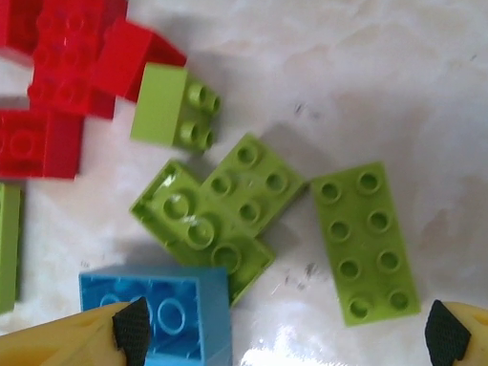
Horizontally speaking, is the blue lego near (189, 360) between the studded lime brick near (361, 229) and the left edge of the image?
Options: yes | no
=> yes
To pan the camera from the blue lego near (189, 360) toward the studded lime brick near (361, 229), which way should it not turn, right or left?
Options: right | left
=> left
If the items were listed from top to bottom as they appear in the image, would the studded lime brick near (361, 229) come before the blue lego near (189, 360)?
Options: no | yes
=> yes
